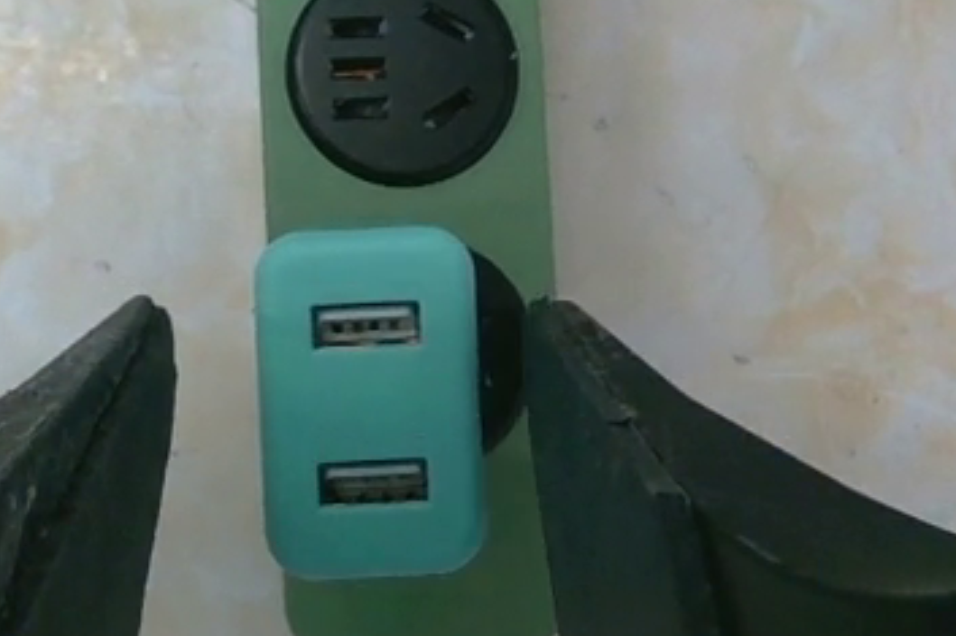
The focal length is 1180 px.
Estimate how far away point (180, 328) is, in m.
0.21
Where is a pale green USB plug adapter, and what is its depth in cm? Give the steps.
Pixel: (364, 290)
Edges: (362, 231), (377, 575)
Size in the image = √((377 − 362)² + (575 − 231)²) = 344 px
Actual size ≈ 3.9 cm
Distance = focal length × actual size ÷ size in the image = 1180 × 3.9 ÷ 344 = 13.4 cm
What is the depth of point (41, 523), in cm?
8.6
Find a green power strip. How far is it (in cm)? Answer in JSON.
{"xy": [467, 615], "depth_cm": 18.1}
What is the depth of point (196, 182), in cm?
21.1
